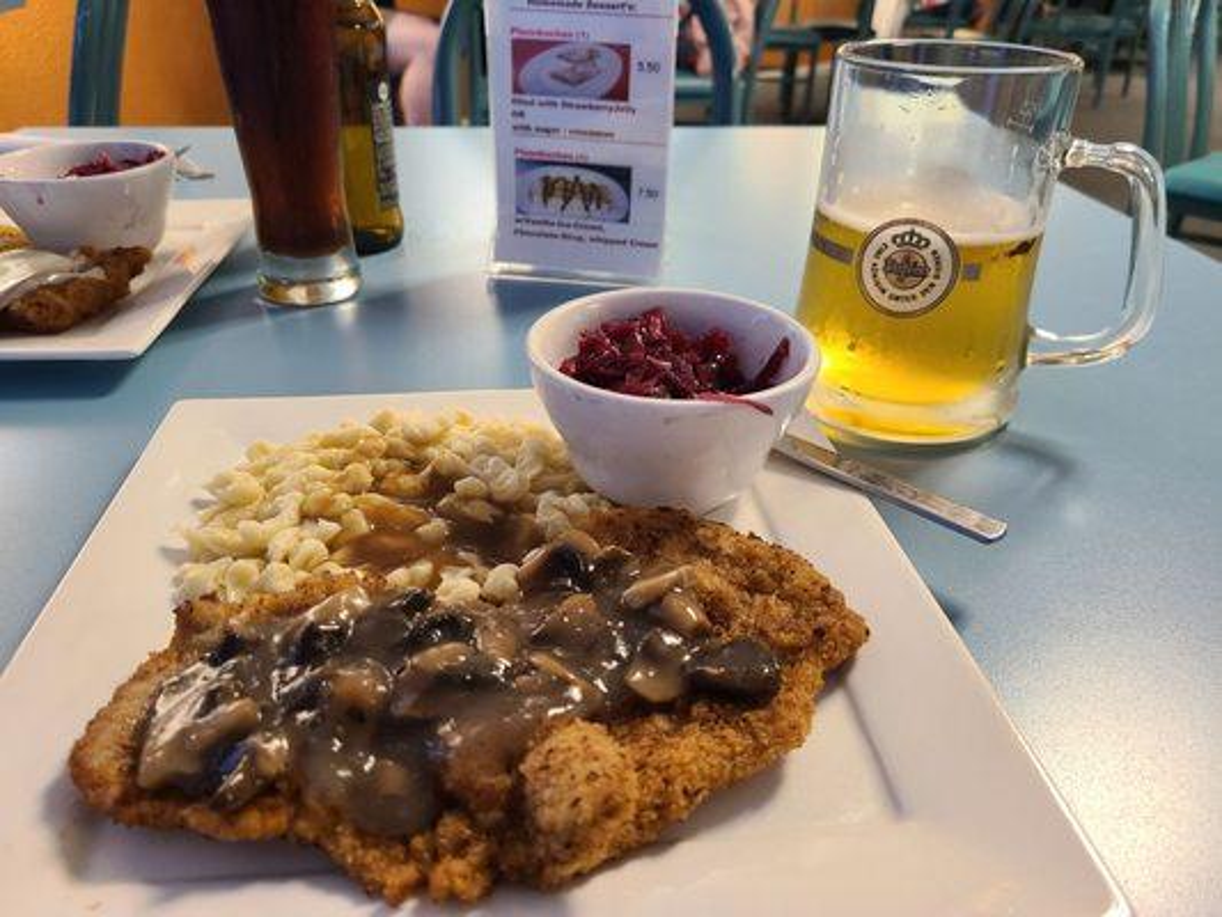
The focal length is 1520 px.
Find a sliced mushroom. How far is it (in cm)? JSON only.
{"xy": [193, 746], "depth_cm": 41.0}
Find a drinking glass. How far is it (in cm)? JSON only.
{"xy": [950, 234], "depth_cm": 53.5}
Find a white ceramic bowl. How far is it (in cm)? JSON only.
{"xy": [666, 427], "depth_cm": 49.9}
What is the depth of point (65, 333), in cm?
63.6
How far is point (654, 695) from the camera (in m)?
0.435
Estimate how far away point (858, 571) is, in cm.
49.2
